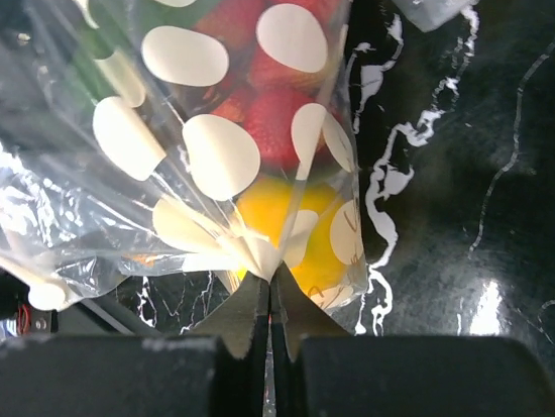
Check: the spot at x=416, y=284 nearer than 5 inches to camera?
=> No
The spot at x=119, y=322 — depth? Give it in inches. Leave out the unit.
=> 16.2
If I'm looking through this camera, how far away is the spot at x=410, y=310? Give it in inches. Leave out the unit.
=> 9.3
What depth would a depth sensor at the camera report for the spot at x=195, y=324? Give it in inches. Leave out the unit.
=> 13.6
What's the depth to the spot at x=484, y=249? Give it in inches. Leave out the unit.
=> 8.3
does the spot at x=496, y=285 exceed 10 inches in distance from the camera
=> No
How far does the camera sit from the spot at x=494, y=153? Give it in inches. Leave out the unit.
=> 8.0
